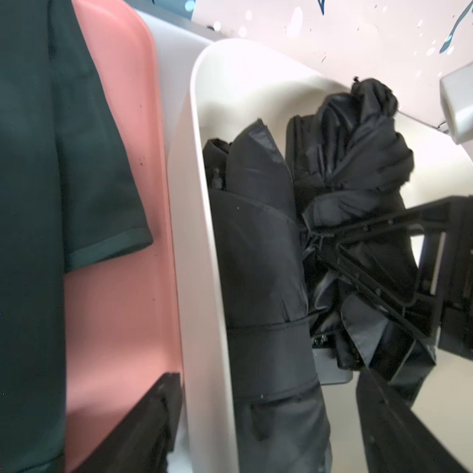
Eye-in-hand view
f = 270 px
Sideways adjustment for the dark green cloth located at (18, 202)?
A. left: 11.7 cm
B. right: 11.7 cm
A. left: 11.7 cm
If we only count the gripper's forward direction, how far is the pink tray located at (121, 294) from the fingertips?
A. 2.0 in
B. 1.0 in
A. 2.0 in
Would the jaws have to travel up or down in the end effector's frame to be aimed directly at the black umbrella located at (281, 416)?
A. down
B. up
A. down
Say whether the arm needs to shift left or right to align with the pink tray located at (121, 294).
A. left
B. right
A. left
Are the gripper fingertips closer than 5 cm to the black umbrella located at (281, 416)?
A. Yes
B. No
A. Yes
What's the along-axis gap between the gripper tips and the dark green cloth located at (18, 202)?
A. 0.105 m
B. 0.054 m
B. 0.054 m
